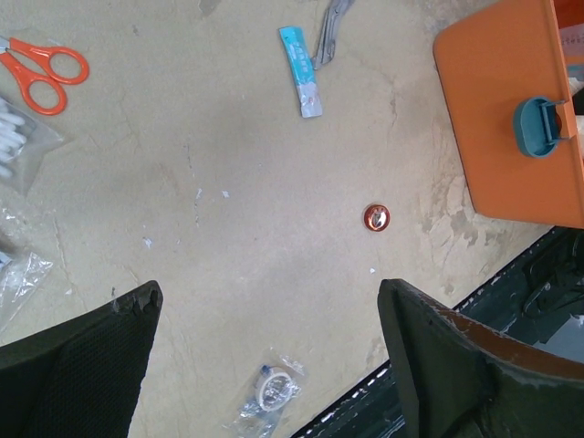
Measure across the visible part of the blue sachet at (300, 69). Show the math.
Physical size ≈ 7.7 cm
Opposite edges: (289, 26), (314, 117)
Apparent size = √((314 - 289)² + (117 - 26)²) = 94 px
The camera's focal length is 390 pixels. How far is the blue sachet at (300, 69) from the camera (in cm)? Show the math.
Distance from the camera = focal length × physical size / apparent size = 390 × 7.7 / 94 = 31.9 cm
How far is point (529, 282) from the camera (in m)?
0.481
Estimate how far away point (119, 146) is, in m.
0.286
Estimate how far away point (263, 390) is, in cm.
34.0
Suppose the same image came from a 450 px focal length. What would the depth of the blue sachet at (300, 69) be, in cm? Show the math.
Distance from the camera = focal length × physical size / apparent size = 450 × 7.7 / 94 = 36.9 cm
